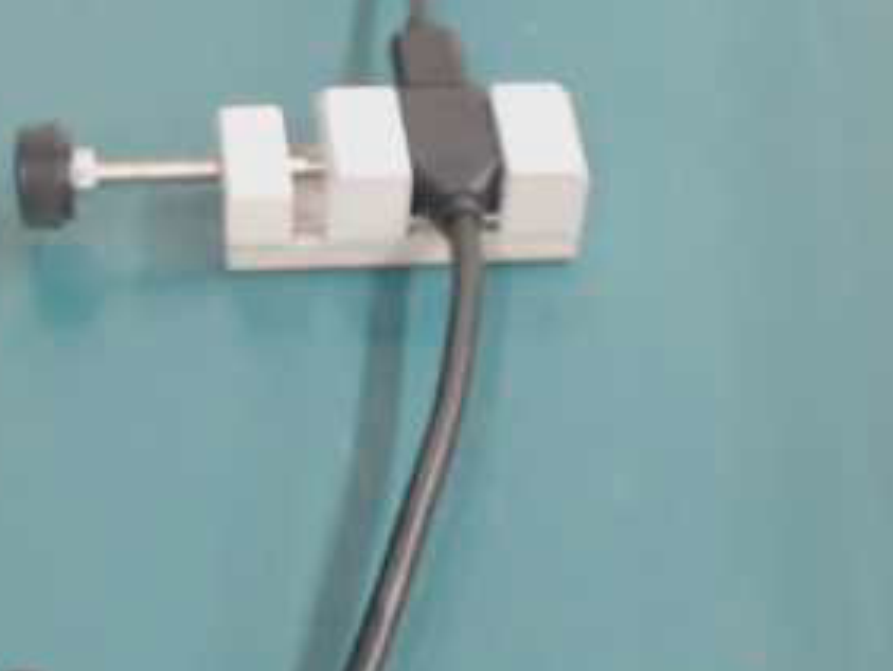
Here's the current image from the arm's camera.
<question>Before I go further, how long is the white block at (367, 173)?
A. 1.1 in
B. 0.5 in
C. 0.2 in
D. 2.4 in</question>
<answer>A</answer>
